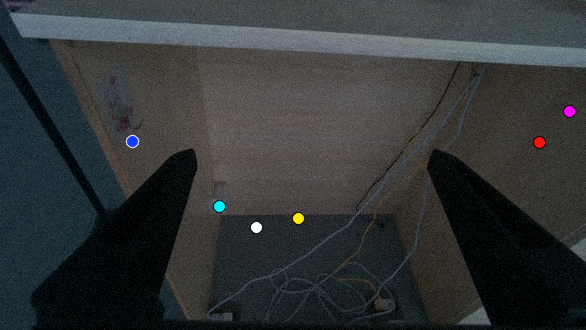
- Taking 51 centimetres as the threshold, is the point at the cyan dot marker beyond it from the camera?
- yep
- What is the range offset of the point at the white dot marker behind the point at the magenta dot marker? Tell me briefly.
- by 61.0 centimetres
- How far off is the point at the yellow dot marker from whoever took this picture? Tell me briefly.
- Roughly 125.1 centimetres.
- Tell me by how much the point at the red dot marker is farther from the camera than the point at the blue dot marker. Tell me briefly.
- Just about 24.7 centimetres.
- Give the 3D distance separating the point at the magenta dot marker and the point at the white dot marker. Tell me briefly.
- I'd say 97.5 centimetres.
